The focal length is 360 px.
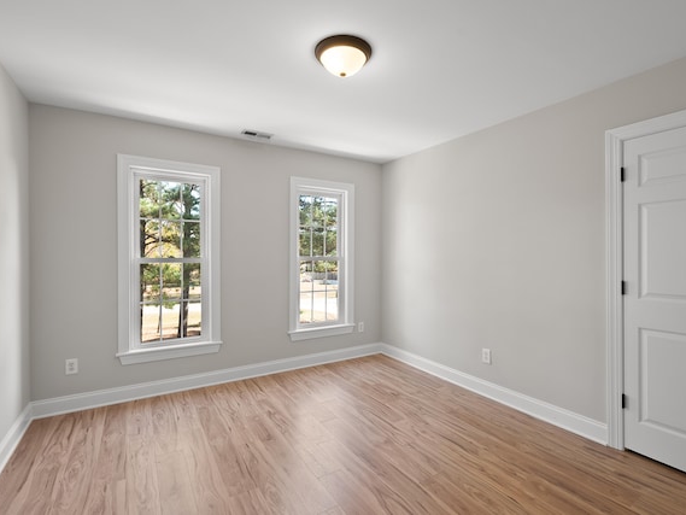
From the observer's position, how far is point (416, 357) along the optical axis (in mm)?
4338

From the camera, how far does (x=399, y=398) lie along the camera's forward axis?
11.2 feet

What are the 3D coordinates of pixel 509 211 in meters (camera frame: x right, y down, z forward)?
(1.56, -0.43, 3.33)

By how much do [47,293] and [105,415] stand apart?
1.14m

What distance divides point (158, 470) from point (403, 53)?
10.1 feet

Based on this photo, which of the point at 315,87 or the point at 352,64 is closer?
the point at 352,64

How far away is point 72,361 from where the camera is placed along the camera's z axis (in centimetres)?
311

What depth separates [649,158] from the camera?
243cm

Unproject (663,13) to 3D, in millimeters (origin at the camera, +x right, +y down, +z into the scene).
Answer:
(1680, -1275, 1862)

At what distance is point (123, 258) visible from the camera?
331 centimetres

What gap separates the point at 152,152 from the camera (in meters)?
3.44

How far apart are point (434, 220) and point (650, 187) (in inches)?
78.6

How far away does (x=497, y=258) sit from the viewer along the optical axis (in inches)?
135

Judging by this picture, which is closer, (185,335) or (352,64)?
(352,64)

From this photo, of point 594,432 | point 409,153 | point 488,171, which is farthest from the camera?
point 409,153

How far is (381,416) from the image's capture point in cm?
303

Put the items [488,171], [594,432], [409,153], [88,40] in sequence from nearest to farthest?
[88,40] → [594,432] → [488,171] → [409,153]

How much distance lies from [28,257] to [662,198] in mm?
4756

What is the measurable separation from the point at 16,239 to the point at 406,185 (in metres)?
3.83

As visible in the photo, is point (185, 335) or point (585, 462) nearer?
point (585, 462)

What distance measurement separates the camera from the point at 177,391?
11.6 ft

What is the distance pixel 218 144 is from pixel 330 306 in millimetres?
2368

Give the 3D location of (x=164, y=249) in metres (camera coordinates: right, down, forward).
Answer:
(-1.81, -0.09, 3.61)
